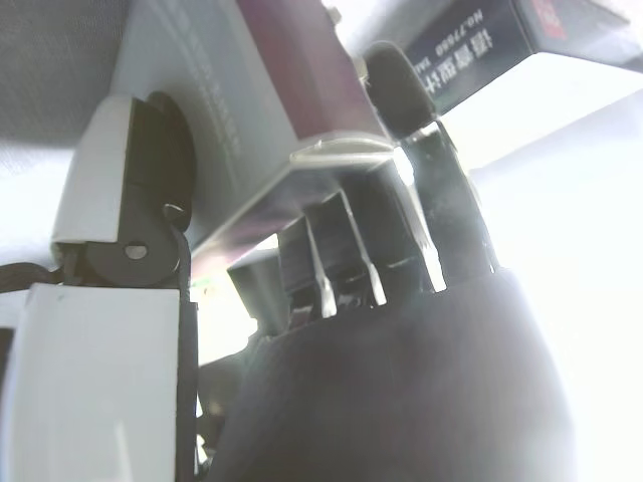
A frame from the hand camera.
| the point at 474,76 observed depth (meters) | 0.124 |
